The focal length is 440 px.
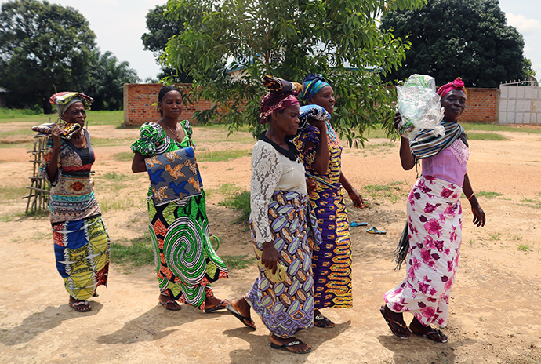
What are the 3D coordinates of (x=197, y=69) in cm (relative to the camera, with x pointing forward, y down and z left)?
(634, -163, 106)

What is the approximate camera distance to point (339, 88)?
5.71 meters

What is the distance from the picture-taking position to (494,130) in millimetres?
21016

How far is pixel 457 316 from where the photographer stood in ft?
11.7

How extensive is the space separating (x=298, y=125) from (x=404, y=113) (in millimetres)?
751

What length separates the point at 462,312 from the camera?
3.63 meters

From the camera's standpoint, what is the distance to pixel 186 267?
3.60 metres

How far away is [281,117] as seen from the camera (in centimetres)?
277

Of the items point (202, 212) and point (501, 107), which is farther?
point (501, 107)

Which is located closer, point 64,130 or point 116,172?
point 64,130

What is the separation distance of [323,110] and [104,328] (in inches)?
91.7

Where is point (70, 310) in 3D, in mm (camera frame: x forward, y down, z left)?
(3719, 1089, 1702)

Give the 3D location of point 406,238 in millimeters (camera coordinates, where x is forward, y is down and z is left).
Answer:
(3365, 437, -1046)

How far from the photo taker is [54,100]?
3668 millimetres

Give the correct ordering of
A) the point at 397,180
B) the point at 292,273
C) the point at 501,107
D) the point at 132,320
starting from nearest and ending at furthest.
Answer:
the point at 292,273 < the point at 132,320 < the point at 397,180 < the point at 501,107

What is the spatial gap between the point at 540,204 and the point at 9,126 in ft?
74.8

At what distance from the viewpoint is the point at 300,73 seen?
19.3 feet

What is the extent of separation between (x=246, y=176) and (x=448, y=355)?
23.5 feet

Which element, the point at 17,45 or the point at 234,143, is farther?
the point at 17,45

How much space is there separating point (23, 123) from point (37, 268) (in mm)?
22144

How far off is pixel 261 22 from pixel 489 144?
1209 centimetres

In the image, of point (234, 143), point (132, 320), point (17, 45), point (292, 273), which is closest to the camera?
point (292, 273)

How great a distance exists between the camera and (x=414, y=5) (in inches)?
237
